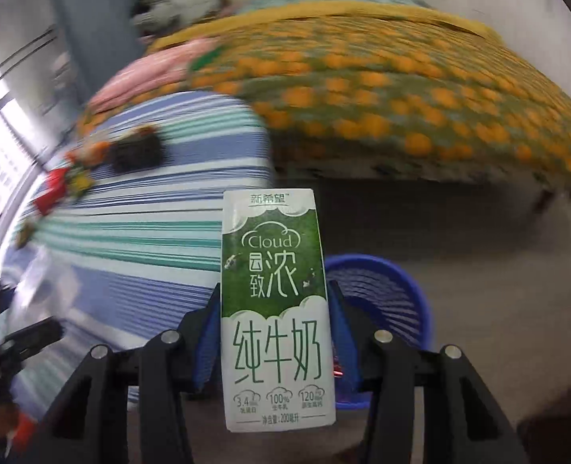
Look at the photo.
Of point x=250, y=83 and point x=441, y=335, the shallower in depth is point x=250, y=83.
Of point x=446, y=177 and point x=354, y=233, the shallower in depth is point x=446, y=177.
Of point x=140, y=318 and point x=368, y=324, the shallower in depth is point x=368, y=324.
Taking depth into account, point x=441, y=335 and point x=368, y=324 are 612 mm apart.
